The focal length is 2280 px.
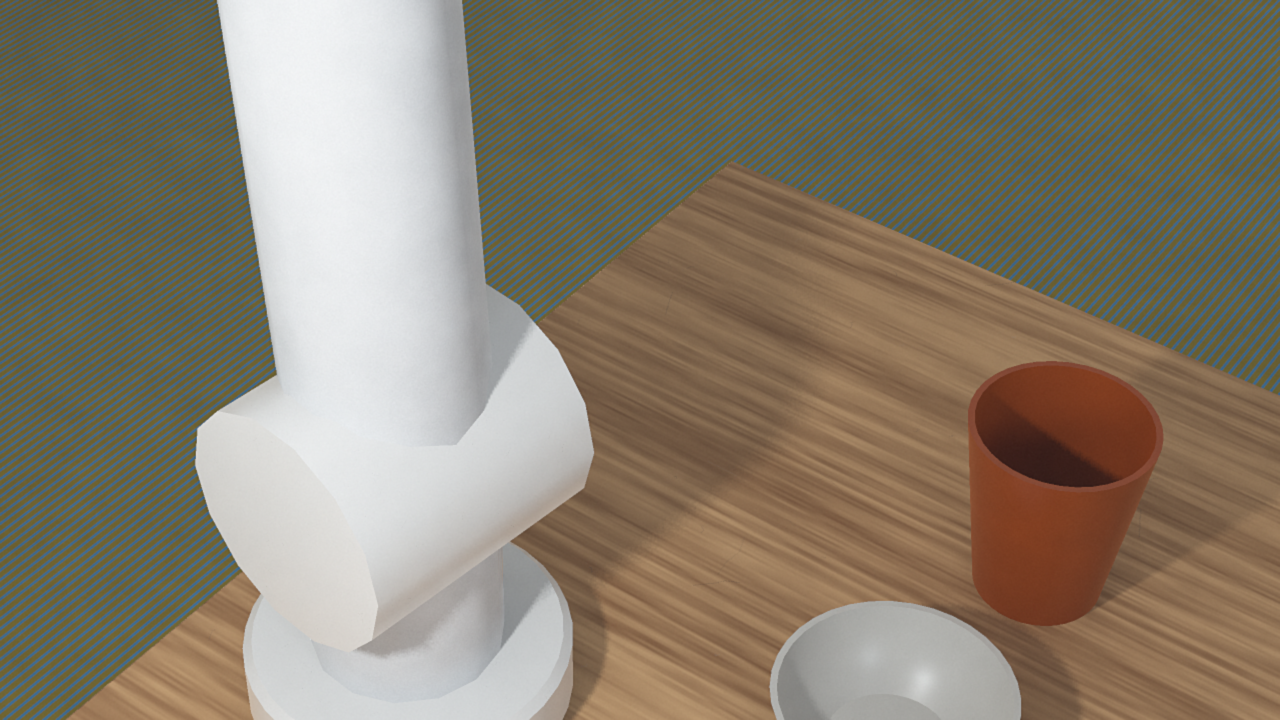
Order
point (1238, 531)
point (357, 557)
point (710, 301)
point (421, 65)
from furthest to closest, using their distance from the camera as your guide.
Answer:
1. point (710, 301)
2. point (1238, 531)
3. point (357, 557)
4. point (421, 65)

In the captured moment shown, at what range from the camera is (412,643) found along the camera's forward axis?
36.41 inches

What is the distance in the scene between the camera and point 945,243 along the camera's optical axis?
106.94 inches

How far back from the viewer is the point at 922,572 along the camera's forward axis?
105.7 centimetres

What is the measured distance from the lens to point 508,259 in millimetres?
2679

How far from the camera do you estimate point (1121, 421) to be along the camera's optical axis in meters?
1.019

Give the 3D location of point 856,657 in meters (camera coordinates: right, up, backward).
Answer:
(0.095, -0.130, -0.996)

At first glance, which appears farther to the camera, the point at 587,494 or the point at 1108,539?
the point at 587,494

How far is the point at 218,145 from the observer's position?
2.842 metres

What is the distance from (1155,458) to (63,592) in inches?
59.98

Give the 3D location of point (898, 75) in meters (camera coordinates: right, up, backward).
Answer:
(0.338, 0.372, -2.986)

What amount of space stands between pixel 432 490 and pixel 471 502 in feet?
0.066

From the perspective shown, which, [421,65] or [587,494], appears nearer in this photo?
[421,65]

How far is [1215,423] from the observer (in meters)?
1.139

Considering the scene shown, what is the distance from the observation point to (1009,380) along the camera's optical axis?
3.346 feet

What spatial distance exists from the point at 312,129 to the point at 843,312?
0.486 metres

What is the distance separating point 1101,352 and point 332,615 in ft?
1.555

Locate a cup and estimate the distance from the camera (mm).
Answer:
[1045, 526], 980 mm
